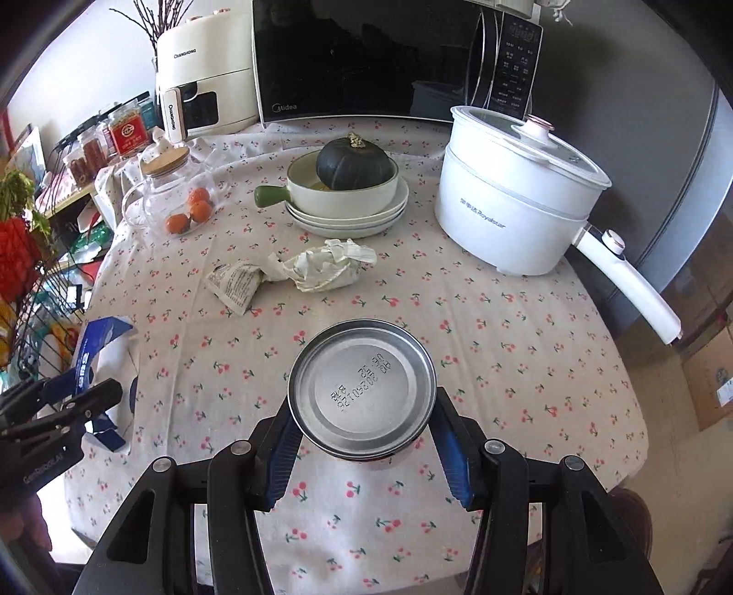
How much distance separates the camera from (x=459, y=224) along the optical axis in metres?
0.339

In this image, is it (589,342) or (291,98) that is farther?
(291,98)

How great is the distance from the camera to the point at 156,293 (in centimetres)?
30.6

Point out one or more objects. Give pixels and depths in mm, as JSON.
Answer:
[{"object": "white electric pot", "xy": [518, 197], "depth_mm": 255}, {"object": "crumpled white paper ball", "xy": [325, 270], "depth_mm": 281}, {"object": "red tin can", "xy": [362, 389], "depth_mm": 95}, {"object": "printed wrapper", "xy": [234, 286], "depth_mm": 291}, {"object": "cherry-print tablecloth", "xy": [481, 330], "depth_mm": 294}]

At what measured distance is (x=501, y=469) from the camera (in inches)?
2.49

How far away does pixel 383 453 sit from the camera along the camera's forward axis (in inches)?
3.24

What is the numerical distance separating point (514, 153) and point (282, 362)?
1.040ft

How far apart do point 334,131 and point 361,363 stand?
0.471 m

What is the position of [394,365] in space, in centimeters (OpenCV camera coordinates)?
(0.9, 1.5, 9.8)

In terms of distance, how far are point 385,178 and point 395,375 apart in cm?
31.1

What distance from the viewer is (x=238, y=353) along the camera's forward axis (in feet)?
0.881

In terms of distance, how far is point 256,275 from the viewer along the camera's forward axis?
0.296 metres

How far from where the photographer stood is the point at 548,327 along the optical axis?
303mm

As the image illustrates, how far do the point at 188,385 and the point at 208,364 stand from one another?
32 mm

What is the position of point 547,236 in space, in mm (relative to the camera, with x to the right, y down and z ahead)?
(216, -103, 280)

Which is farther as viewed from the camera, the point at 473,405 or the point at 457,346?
the point at 457,346

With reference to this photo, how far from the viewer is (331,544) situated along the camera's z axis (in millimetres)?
170

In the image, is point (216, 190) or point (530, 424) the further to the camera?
point (216, 190)
